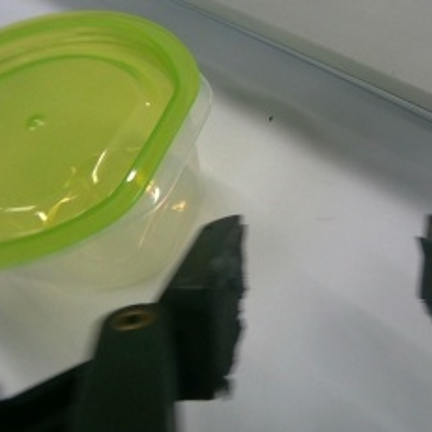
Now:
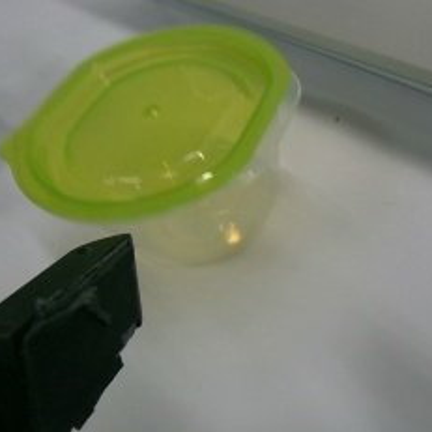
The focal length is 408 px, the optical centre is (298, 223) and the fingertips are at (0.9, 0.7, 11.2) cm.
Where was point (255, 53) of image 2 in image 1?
[157, 47]
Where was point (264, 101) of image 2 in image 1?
[172, 104]
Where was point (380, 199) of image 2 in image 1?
[311, 211]
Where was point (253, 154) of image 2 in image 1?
[159, 168]
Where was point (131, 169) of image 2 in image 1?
[18, 196]
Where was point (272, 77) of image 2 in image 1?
[178, 76]
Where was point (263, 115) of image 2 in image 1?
[172, 120]
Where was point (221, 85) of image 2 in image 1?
[121, 84]
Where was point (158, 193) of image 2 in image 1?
[56, 223]
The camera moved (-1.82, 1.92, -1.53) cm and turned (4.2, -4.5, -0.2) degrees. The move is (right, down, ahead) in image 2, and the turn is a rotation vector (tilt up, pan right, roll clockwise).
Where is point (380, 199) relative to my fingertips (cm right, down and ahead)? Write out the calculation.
In image 1: (311, 211)
Lens distortion: small
With the camera's turn undone = (311, 211) rotated by (-4.2, 4.5, 0.2) degrees = (343, 241)
Disparity in y = 241 - 199 = 42 px
Pixels from centre = 241 - 223 = 18 px
Depth = (focal length * move down - pixels from centre * move ahead) / disparity = (408 * 1.92 - 18 * (-1.53)) / 42 = (783.36 - (-27.54)) / 42 = 810.9 / 42 = 19.3 cm
Right of the camera = (x - centre x) * depth / focal length = (380 - 298) * 19.3 / 408 = 3.9 cm
Down from the camera = (y - centre y) * depth / focal length = (199 - 223) * 19.3 / 408 = -1.1 cm
From the fingertips = (right, down, depth) - fingertips = (3.9, -1.1, 19.3) - (0.9, 0.7, 11.2) = (3.0, -1.8, 8.1) cm
Would closing now pinch that exact spot? no
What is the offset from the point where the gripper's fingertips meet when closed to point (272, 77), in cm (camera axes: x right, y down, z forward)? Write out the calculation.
In image 1: (178, 76)
Lens distortion: small
With the camera's turn undone = (178, 76) rotated by (-4.2, 4.5, 0.2) degrees = (215, 111)
Disparity in x = 215 - 272 = -57 px
Pixels from centre = 215 - 298 = -83 px
Depth = (focal length * move right - pixels from centre * move ahead) / disparity = (408 * (-1.82) - (-83) * (-1.53)) / (-57) = (-742.56 - 126.99) / (-57) = -869.55 / (-57) = 15.3 cm
Right of the camera = (x - centre x) * depth / focal length = (272 - 298) * 15.3 / 408 = -1.0 cm
Down from the camera = (y - centre y) * depth / focal length = (77 - 223) * 15.3 / 408 = -5.5 cm
From the fingertips = (right, down, depth) - fingertips = (-1.0, -5.5, 15.3) - (0.9, 0.7, 11.2) = (-1.9, -6.2, 4.1) cm
Would closing now pinch that exact spot? no
